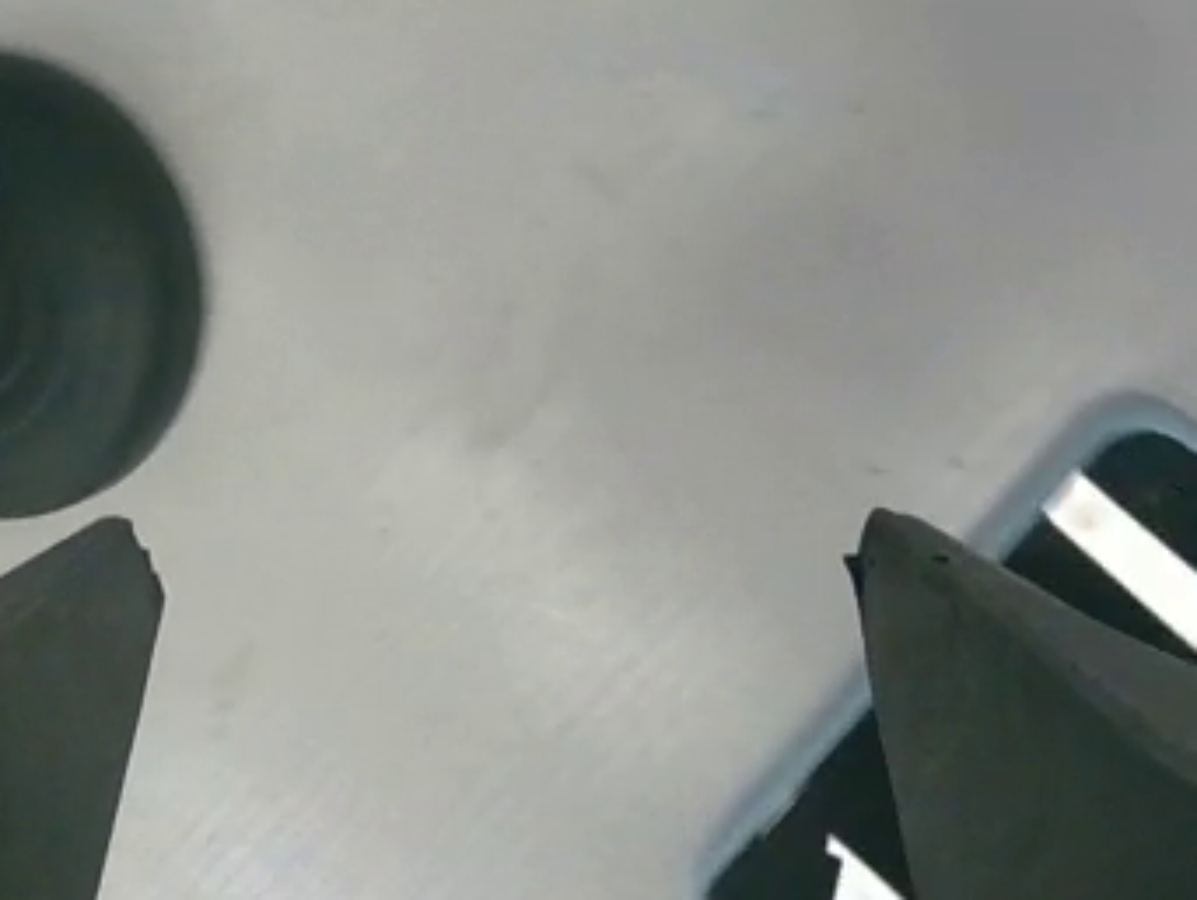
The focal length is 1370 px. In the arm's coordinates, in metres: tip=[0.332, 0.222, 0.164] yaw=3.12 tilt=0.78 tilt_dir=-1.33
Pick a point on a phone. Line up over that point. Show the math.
Phone: at (1139, 520)
Going straight down, the gripper lands at: (689, 377)
Gap right in the image ~ 0.091 m
Gap up in the image ~ -0.025 m
Image right, in the arm's axes = (cos(yaw), sin(yaw)) = (cos(3.12), sin(3.12)) = (-1.000, 0.022)
Image up, in the arm's axes = (-sin(yaw), cos(yaw)) = (-0.022, -1.000)
Move = gap right * image right + gap up * image up = 0.091 * (-1.000, 0.022) + (-0.025) * (-0.022, -1.000) = (-0.090, 0.027) m
Goal = tip + move = (0.332, 0.222) + (-0.090, 0.027) = (0.242, 0.249) m
Length of the move = sqrt((-0.090)**2 + 0.027**2) = 0.094 m
Lined up before moving (within 0.02 m)? 0.094 >= 0.02, so no
